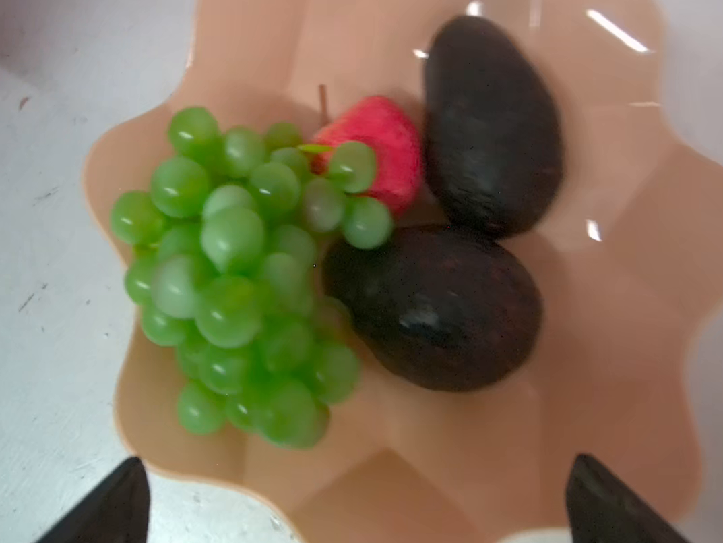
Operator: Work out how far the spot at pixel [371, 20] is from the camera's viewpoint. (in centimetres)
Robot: 20.5
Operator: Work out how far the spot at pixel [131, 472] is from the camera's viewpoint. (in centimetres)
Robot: 9.2
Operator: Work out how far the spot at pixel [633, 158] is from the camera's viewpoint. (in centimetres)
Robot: 19.2
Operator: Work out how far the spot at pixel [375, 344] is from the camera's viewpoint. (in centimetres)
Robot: 17.7
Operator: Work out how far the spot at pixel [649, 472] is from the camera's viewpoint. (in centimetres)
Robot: 15.9
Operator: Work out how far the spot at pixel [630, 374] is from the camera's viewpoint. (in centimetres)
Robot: 18.0
